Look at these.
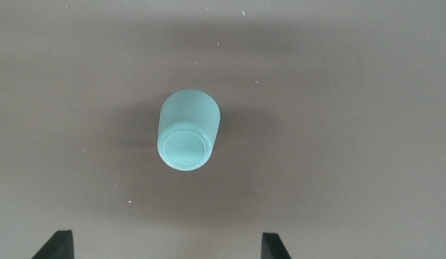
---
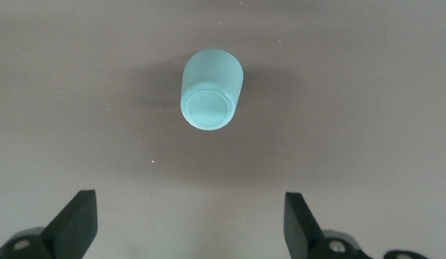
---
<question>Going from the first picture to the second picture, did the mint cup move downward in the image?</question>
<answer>No</answer>
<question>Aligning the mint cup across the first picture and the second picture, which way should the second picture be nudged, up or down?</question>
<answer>Down</answer>
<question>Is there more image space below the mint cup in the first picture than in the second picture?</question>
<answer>No</answer>
